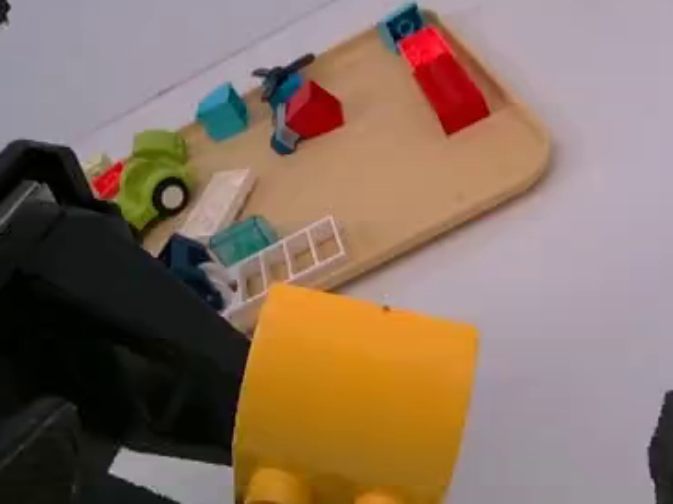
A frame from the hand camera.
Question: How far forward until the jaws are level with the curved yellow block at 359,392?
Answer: 0.7 cm forward.

